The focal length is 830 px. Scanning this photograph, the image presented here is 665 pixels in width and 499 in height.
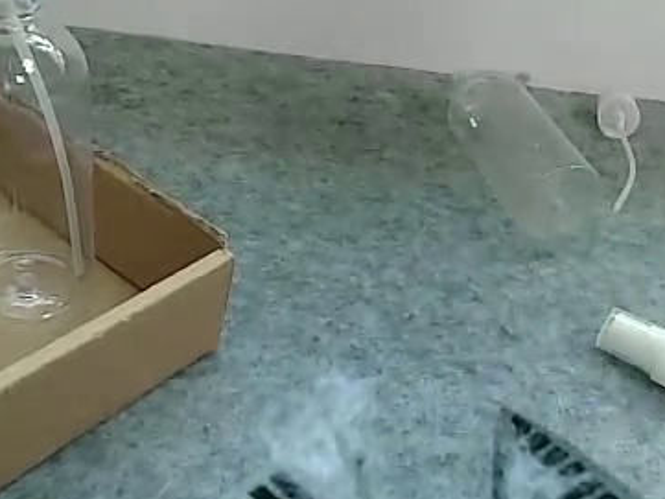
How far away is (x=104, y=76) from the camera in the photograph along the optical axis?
398 mm

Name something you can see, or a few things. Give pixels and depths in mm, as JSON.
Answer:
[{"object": "bare bottle", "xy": [520, 148], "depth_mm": 403}, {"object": "tabletop", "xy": [389, 308], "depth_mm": 304}, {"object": "cardboard box", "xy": [113, 326], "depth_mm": 224}]

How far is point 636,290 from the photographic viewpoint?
0.331 metres

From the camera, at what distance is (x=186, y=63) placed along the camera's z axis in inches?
16.43

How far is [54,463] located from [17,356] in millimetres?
42

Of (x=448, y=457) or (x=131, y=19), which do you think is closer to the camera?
(x=448, y=457)

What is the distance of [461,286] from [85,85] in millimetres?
150

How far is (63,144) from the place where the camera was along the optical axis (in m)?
0.255

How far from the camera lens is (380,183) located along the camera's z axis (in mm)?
365

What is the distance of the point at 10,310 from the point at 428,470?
0.142 meters

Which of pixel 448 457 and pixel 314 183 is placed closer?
pixel 448 457

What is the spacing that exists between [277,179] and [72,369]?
155 millimetres

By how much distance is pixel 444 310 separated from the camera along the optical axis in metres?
0.306

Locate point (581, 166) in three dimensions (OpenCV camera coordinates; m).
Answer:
(0.121, -0.041, 0.399)

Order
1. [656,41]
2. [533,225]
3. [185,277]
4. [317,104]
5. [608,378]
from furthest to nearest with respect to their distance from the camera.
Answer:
[656,41] → [317,104] → [533,225] → [608,378] → [185,277]

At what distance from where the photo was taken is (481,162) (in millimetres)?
389

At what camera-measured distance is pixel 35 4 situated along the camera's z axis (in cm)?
22.8

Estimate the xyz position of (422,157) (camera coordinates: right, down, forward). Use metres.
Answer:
(0.042, -0.043, 0.385)
